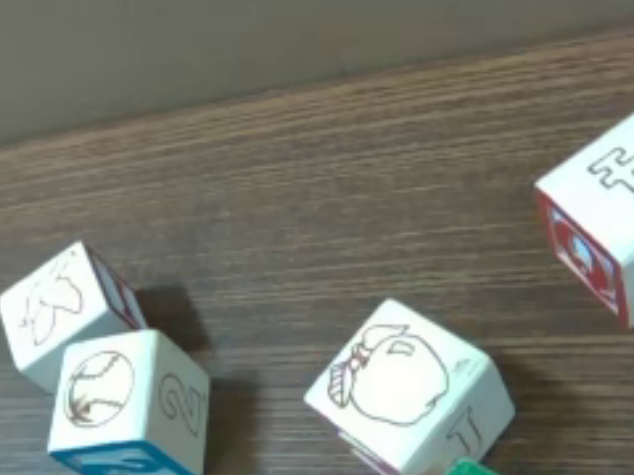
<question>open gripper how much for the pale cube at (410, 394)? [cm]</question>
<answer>~3.8 cm</answer>
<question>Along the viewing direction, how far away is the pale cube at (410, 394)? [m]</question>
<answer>~0.176 m</answer>
